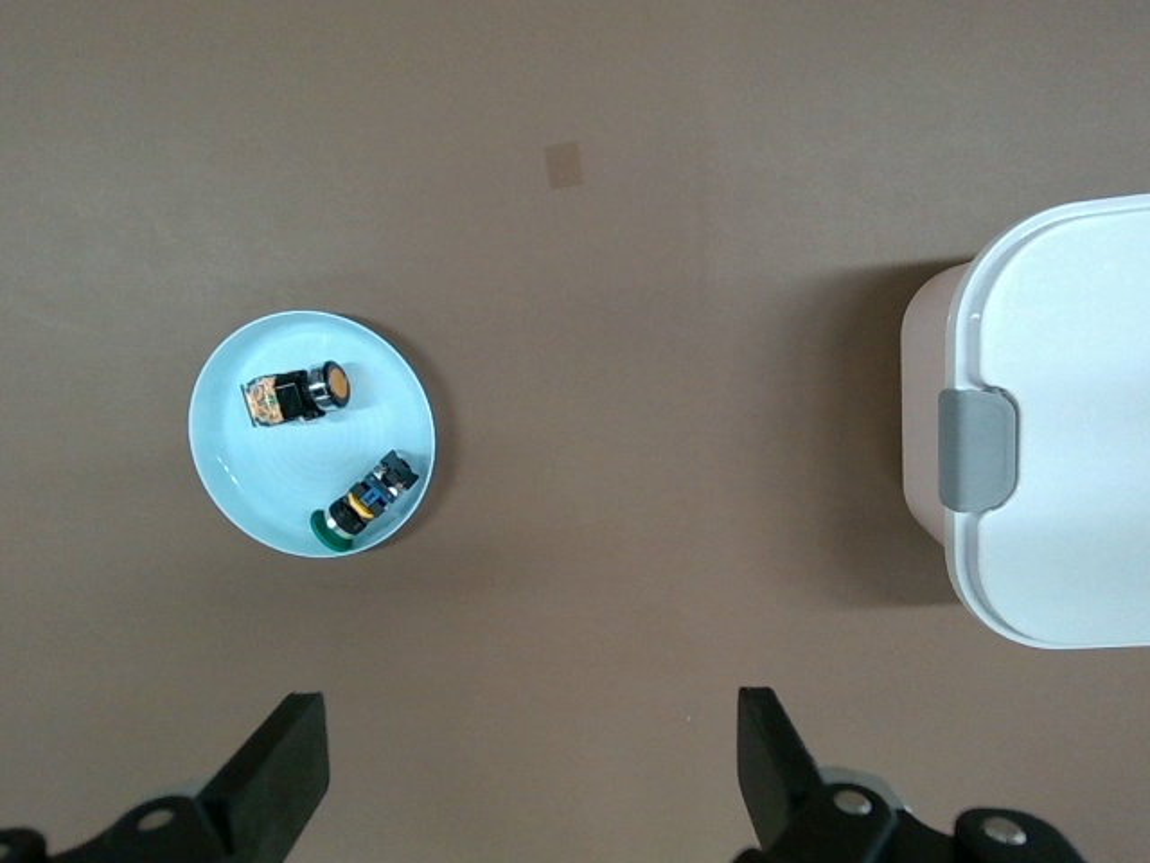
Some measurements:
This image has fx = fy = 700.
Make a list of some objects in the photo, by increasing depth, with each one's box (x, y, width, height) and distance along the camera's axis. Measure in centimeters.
- white lidded storage box: [902, 194, 248, 455], 34.7 cm
- light blue plate: [189, 311, 246, 246], 53.8 cm

